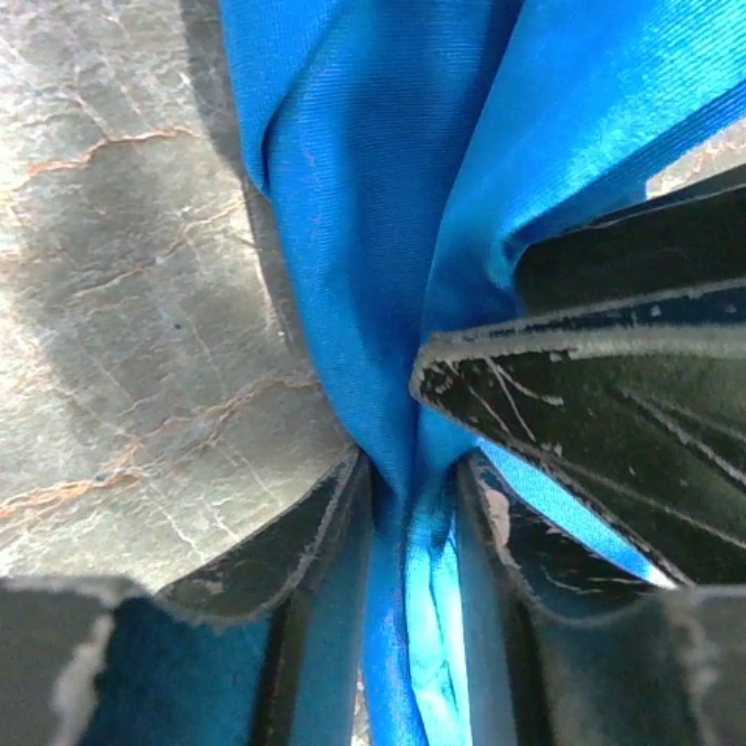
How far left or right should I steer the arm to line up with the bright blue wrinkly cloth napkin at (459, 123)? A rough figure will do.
right by 0.01 m
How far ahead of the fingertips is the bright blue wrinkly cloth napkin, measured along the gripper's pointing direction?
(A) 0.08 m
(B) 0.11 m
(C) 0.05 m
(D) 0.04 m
(D) 0.04 m
